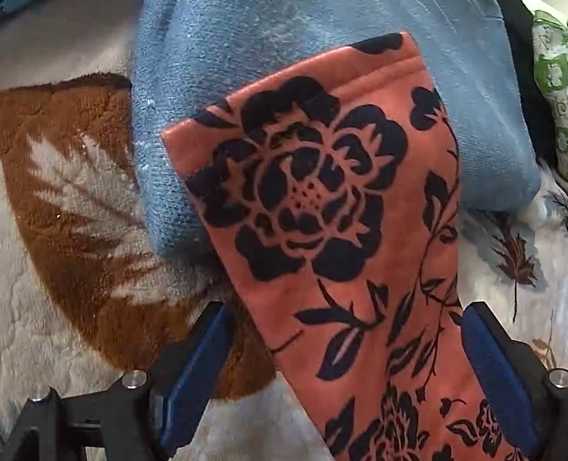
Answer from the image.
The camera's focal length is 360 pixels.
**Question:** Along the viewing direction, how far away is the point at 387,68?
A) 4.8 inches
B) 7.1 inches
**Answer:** A

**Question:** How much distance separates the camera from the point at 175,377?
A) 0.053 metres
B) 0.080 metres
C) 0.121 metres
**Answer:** B

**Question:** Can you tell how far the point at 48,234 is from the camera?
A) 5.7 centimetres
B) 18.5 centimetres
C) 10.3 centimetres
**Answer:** C

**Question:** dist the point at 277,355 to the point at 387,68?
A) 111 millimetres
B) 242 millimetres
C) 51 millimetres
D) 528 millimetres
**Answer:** A

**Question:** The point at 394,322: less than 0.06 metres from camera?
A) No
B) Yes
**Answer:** A

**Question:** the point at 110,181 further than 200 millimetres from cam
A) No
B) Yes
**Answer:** A

